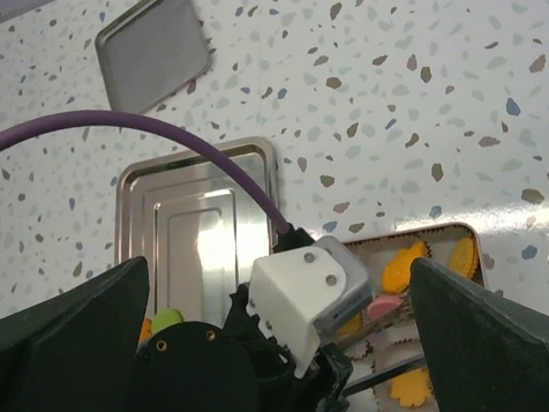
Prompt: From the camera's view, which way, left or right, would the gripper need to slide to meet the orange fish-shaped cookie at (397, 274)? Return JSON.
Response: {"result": "right"}

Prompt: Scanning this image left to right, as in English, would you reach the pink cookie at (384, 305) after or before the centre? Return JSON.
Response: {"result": "after"}

